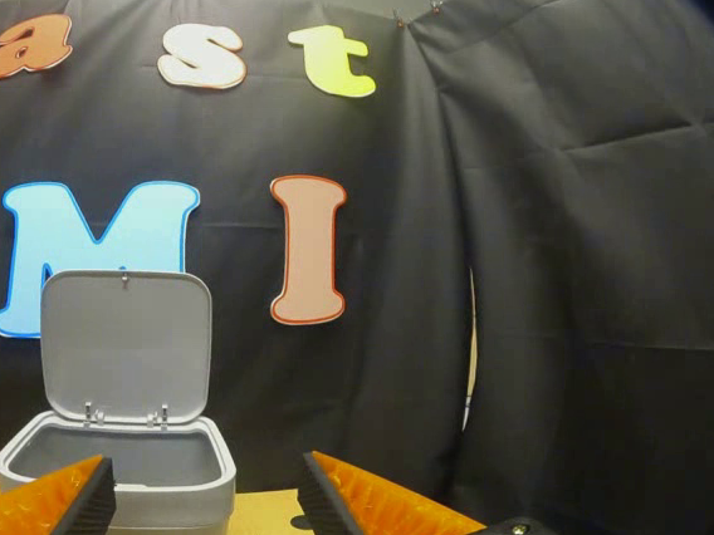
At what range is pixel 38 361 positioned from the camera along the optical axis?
47.8 centimetres

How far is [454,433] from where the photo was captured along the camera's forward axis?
761 millimetres

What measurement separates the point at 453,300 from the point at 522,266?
0.531 ft

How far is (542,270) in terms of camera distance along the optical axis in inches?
26.74

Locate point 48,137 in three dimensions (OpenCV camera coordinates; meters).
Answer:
(-0.523, -0.288, 0.525)

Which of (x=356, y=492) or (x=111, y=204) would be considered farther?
(x=111, y=204)

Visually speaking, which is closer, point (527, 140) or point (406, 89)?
point (527, 140)

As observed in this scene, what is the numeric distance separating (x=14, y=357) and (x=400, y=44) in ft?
3.981

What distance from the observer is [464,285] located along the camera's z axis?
79.2 centimetres

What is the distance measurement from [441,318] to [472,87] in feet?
1.895

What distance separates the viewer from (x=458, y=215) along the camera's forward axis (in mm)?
812

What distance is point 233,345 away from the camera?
2.123ft

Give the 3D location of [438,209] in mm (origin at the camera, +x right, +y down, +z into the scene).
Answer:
(173, -134, 813)

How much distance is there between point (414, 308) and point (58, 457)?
0.673 metres

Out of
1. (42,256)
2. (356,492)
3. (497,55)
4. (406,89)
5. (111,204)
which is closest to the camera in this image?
(356,492)

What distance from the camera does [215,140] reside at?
0.668 m

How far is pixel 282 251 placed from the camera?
699 mm

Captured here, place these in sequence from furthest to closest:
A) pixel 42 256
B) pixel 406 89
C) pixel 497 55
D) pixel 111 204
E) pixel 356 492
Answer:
pixel 406 89, pixel 497 55, pixel 111 204, pixel 42 256, pixel 356 492

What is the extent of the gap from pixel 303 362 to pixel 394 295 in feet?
0.766

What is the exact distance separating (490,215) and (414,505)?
0.729m

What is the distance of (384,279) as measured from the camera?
2.656 ft

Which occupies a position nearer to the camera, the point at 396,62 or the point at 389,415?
the point at 389,415

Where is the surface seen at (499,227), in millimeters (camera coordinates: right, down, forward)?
(284, -87, 747)
